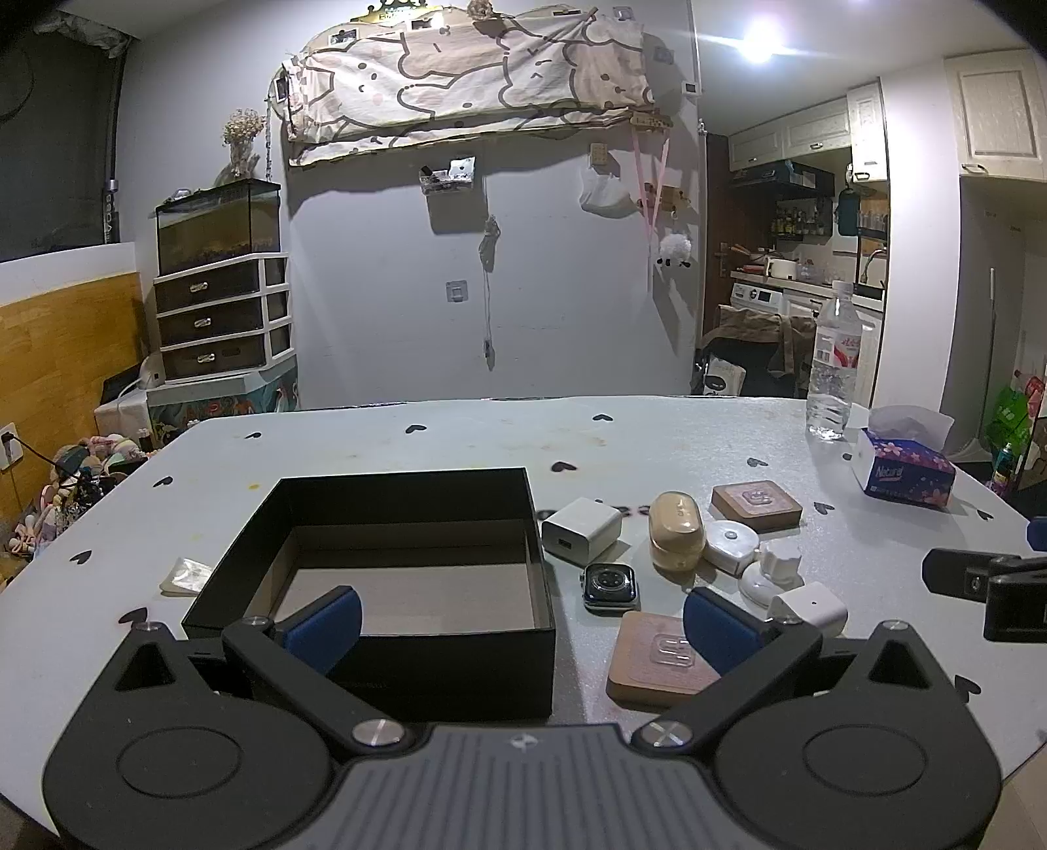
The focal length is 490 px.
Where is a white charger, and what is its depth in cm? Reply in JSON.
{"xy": [583, 529], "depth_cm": 36.7}
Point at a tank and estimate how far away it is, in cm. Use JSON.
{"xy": [234, 220], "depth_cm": 91.0}
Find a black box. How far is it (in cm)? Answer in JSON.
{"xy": [442, 550], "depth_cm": 38.4}
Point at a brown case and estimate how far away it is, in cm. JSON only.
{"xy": [761, 506], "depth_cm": 41.2}
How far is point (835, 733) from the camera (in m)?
0.049
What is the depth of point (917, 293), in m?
1.351
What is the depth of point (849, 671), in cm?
6.6
